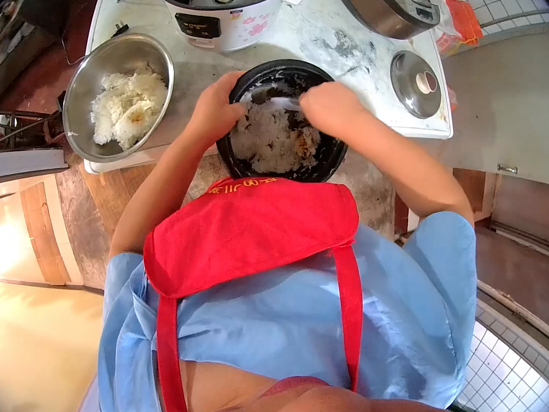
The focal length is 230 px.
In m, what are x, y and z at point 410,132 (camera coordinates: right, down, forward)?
(0.376, -0.207, 0.518)

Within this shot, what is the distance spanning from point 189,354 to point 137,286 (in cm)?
9.0

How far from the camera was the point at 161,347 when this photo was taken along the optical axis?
0.138 metres

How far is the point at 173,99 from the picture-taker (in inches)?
16.17

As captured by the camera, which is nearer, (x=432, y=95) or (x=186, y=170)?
(x=186, y=170)

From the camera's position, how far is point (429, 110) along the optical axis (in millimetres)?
496

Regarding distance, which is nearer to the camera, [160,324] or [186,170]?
[160,324]

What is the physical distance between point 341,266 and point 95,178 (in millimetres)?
1546

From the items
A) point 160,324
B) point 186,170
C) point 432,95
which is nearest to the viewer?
point 160,324

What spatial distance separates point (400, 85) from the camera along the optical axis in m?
0.465

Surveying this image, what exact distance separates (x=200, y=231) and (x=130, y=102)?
0.368 meters

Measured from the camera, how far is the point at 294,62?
0.302 m

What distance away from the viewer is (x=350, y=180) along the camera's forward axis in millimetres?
1384

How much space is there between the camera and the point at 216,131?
279 millimetres

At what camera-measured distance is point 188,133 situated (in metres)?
0.273

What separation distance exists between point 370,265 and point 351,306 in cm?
5.5

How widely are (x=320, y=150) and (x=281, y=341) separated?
1.265ft

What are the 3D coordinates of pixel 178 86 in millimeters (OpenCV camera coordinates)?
(-208, -262, 409)

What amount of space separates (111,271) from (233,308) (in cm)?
19.1

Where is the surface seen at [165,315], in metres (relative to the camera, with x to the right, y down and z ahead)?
(-0.092, 0.091, 0.157)

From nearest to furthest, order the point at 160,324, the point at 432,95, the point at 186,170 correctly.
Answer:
the point at 160,324, the point at 186,170, the point at 432,95

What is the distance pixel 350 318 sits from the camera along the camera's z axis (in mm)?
146
